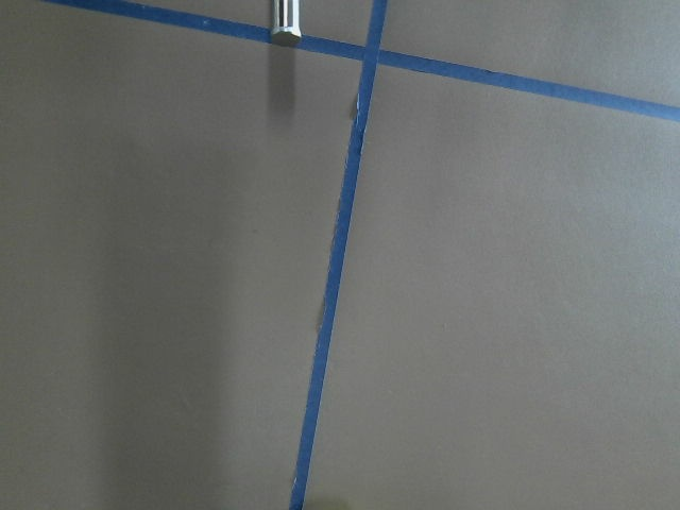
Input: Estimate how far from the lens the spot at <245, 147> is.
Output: 351 millimeters
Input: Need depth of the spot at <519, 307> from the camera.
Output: 375 millimeters
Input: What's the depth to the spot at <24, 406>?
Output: 353 millimeters
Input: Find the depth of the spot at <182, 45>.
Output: 342 millimeters
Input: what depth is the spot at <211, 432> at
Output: 365 millimeters
